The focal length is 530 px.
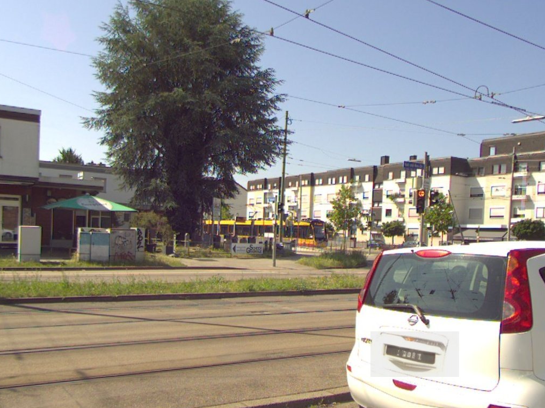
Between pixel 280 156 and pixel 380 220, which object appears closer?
pixel 280 156

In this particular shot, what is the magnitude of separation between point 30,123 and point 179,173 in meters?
12.6

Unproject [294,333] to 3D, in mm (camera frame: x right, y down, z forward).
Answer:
(320, 1881, 7919)

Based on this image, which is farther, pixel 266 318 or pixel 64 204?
pixel 64 204

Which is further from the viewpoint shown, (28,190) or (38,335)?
(28,190)

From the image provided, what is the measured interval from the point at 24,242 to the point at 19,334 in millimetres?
15124

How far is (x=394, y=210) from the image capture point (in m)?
81.5

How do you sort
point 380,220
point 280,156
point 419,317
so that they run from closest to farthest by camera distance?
point 419,317 → point 280,156 → point 380,220

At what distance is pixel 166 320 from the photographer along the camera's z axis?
833 cm

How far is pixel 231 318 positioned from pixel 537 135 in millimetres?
72593

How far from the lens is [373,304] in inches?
161

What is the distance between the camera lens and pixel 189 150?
37.6 m

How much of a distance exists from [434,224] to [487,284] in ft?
213

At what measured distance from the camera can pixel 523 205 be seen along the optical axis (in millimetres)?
69575

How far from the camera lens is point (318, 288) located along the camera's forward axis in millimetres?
13997

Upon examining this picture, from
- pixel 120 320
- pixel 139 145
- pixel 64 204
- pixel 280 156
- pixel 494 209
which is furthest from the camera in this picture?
pixel 494 209

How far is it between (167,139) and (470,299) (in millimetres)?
34682

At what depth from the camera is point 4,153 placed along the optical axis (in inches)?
988

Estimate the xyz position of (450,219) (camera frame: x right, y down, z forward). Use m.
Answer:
(20.89, 1.91, 65.04)

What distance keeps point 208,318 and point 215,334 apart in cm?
126

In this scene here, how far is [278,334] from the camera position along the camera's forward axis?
7.89m

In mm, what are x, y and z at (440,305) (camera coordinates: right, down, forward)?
(1149, 685, 3737)

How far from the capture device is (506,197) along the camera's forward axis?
64.0 m
